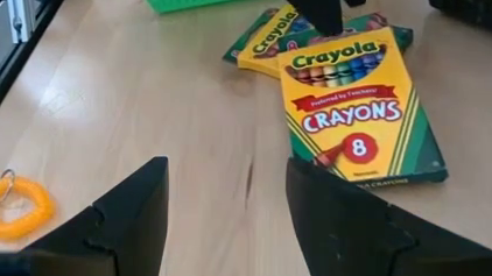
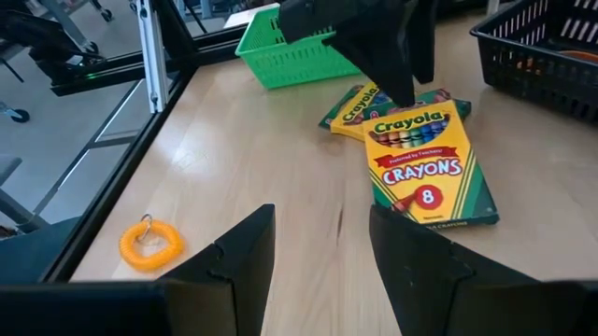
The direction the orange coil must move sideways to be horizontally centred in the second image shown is right.
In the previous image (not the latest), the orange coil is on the left.
